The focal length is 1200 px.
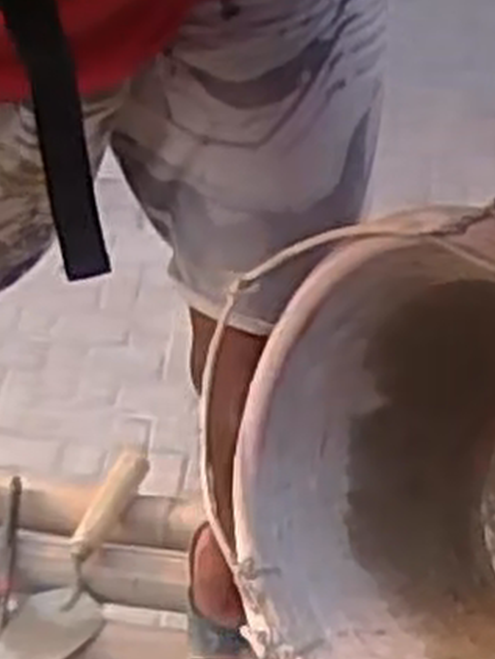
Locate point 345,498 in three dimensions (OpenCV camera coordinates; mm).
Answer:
(55, 95, 669)

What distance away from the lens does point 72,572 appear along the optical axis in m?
1.153

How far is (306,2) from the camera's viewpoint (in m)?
0.598

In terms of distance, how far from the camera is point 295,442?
2.176ft

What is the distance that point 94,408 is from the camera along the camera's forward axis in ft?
9.655

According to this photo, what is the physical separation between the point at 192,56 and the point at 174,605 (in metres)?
0.664

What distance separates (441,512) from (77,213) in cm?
27.1

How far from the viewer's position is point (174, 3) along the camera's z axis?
0.597 metres

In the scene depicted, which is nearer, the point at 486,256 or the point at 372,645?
the point at 486,256

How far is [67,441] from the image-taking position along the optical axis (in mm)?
2871

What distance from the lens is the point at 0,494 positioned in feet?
3.947

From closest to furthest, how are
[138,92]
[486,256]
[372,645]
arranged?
[486,256] < [372,645] < [138,92]

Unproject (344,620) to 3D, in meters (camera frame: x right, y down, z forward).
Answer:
(0.051, 0.154, 0.625)

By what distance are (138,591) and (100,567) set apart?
44 mm

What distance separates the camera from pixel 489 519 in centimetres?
69.6

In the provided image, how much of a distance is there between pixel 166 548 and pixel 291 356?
0.582 m

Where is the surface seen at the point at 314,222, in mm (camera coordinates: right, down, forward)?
(37, -59, 666)

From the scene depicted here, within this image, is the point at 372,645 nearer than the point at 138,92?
Yes

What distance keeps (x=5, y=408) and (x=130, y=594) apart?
183.1cm

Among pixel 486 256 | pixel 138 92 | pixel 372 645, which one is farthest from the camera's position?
pixel 138 92

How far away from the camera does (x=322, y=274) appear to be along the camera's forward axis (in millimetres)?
627

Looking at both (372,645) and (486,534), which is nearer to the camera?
(372,645)

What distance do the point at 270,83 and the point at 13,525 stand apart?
683 mm
